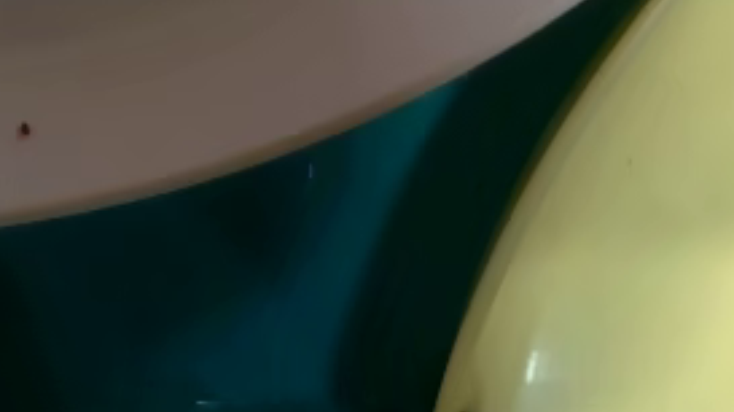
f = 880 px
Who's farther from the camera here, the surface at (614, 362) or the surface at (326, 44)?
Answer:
The surface at (614, 362).
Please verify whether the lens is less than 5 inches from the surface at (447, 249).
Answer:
Yep.
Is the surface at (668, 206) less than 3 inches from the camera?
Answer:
Nope.
